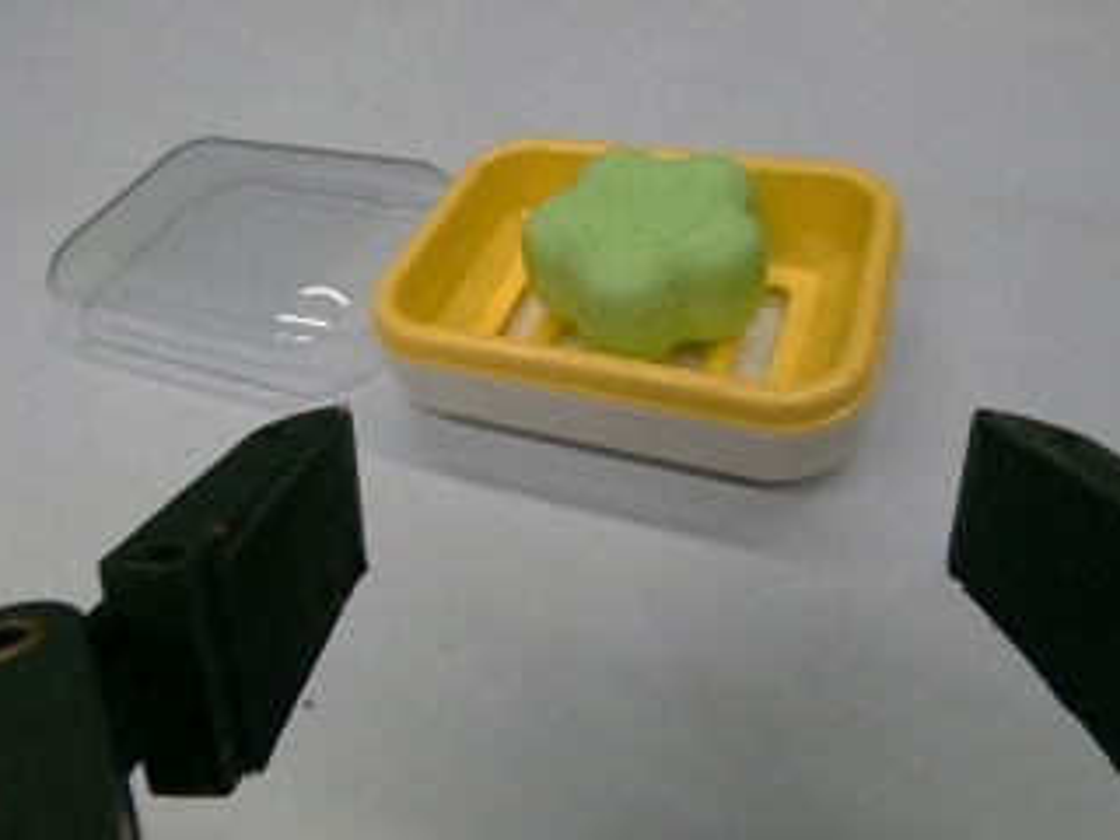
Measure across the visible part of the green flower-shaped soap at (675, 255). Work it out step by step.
True size ~ 6.1 cm
Edge pixels: (526, 255), (764, 255)
Apparent size = 764 - 526 = 238 px
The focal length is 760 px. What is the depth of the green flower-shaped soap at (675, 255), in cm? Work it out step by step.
Depth = focal length * true size / apparent size = 760 * 6.1 / 238 = 19.5 cm
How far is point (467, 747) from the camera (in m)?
0.16
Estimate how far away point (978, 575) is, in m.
0.10
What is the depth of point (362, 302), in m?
0.26
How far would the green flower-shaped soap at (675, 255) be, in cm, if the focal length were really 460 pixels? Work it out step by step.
Depth = focal length * true size / apparent size = 460 * 6.1 / 238 = 11.8 cm
